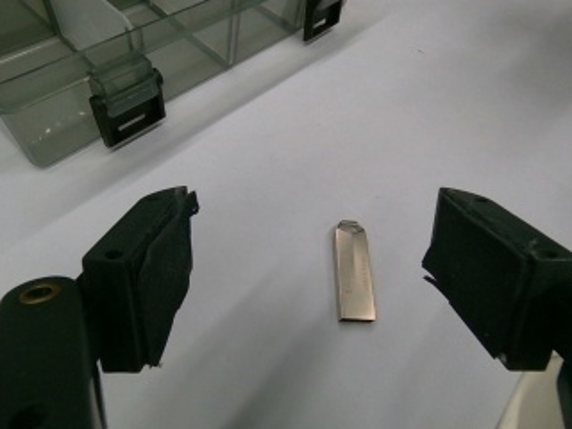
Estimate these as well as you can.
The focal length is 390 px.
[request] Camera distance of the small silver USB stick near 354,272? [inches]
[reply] 5.6in.
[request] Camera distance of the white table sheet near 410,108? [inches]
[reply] 7.8in.
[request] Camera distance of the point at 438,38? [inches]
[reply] 9.3in.
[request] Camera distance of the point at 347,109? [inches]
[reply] 7.5in.
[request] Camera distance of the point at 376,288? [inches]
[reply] 5.7in.
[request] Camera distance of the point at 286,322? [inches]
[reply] 5.2in.
